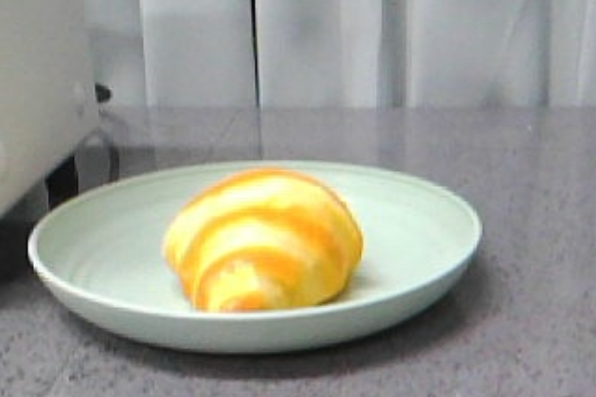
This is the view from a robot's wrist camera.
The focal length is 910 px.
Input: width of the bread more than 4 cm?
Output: Yes
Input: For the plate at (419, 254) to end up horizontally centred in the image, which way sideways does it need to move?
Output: Left
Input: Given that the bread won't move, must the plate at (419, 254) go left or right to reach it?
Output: Left
